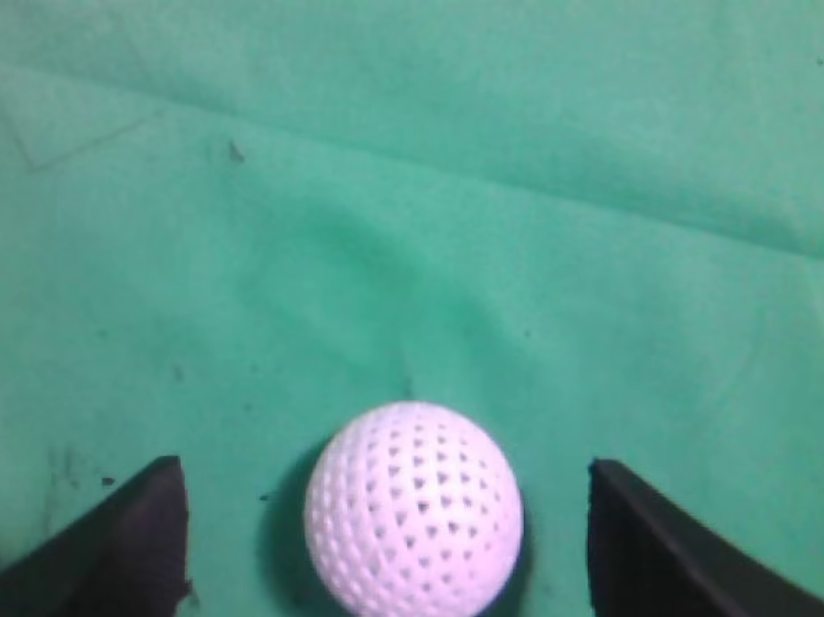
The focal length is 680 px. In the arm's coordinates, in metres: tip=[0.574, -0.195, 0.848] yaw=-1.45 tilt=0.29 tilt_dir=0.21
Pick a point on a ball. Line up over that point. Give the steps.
Ball: pixel (413, 519)
Spot straight below the gripper: (381, 451)
Offset right in the picture: about 0.005 m
Offset up in the picture: about -0.009 m
Picture right, in the arm's axes = (cos(yaw), sin(yaw)) = (cos(-1.45), sin(-1.45)) = (0.121, -0.993)
Picture up, in the arm's axes = (-sin(yaw), cos(yaw)) = (0.993, 0.121)
Move = offset right * picture right + offset up * picture up = 0.005 * (0.121, -0.993) + (-0.009) * (0.993, 0.121) = (-0.008, -0.006) m
Target = tip + move = (0.574, -0.195) + (-0.008, -0.006) = (0.566, -0.201) m
Distance to move = sqrt((-0.008)^2 + (-0.006)^2) = 0.010 m
Already lined up (within 0.02 m)? 0.010 < 0.02, so yes
